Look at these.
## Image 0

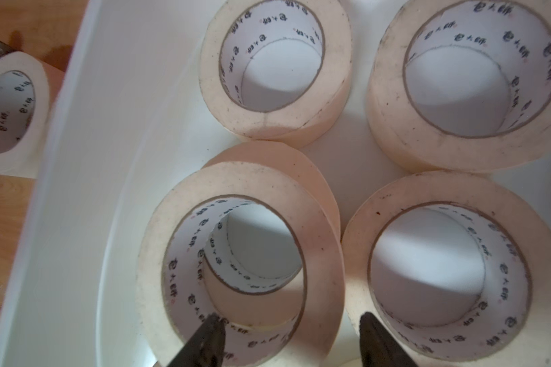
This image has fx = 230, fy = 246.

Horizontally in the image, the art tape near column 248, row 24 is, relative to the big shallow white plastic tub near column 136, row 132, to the right.
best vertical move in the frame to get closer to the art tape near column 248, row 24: up
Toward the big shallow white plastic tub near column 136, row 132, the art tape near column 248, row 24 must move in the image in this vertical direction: down.
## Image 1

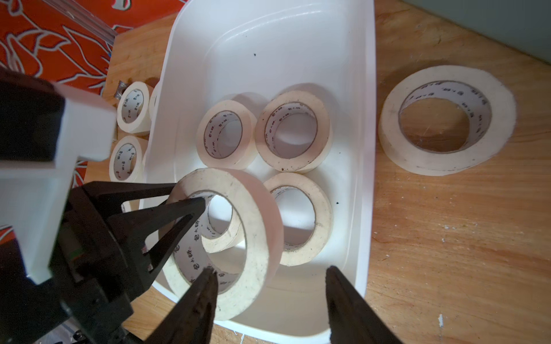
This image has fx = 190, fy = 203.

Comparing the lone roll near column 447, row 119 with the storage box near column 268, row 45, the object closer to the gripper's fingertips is the lone roll.
